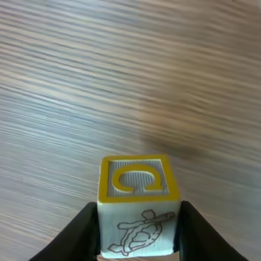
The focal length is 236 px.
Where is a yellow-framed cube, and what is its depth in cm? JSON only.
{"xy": [139, 184], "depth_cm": 8.9}
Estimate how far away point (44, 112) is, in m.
0.135
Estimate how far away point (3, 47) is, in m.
0.119
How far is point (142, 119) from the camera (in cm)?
12.3
